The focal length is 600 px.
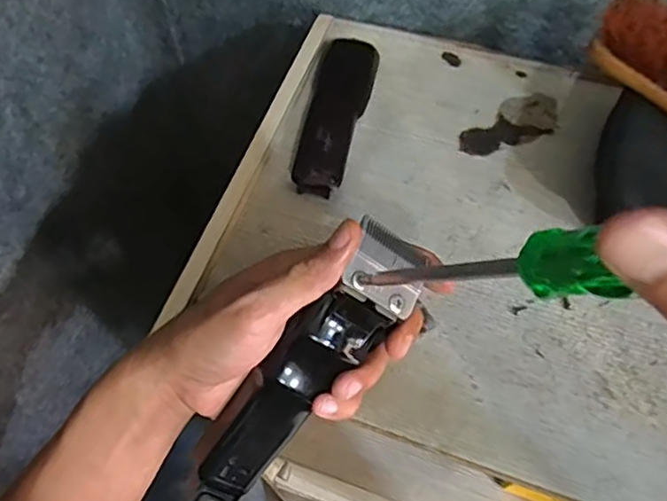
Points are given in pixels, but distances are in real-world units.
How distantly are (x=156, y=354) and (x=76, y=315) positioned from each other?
419mm

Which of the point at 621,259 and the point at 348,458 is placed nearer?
the point at 621,259

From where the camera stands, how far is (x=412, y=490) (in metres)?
0.577

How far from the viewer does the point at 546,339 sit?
1.182 ft

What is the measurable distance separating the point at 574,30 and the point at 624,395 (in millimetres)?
287

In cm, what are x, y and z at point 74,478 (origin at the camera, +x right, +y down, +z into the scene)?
(-14.4, 12.6, 32.2)

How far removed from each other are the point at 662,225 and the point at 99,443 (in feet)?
0.963

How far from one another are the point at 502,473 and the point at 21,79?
485 mm

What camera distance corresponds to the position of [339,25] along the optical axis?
0.480 metres

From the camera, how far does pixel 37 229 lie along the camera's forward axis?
1.882 feet

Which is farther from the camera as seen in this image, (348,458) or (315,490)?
(315,490)

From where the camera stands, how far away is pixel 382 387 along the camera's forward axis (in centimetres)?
34.7

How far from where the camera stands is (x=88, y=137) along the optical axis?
61.4 centimetres

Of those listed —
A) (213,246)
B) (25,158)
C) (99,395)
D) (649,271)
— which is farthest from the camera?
(25,158)

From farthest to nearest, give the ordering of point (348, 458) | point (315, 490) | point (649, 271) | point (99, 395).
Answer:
point (315, 490) > point (348, 458) > point (99, 395) > point (649, 271)

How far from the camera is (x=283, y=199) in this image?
41.5 cm

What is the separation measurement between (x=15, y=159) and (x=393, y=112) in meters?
0.338

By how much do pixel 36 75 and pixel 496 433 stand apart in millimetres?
477

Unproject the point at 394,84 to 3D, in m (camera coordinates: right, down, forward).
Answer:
(0.046, -0.125, 0.459)

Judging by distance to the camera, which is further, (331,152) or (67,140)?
(67,140)

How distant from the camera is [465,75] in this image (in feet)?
1.528

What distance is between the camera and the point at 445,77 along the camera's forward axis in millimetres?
465

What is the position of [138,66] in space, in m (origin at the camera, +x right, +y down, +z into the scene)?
(-0.220, -0.206, 0.669)
